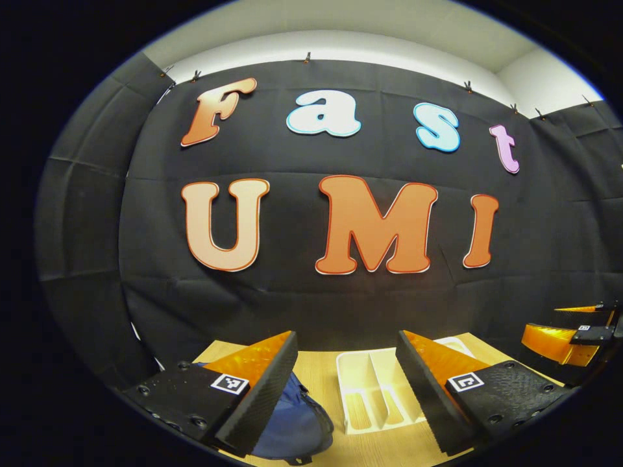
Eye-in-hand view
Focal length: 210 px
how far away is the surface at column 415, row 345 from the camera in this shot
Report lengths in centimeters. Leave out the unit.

10.3

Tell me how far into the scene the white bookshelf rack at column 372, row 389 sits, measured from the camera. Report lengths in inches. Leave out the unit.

15.4

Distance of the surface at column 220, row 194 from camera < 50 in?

yes

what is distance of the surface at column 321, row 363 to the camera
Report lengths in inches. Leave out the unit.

23.0

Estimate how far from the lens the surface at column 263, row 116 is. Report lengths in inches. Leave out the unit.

21.0

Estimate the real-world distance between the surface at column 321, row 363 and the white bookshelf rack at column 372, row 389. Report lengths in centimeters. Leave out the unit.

23.3

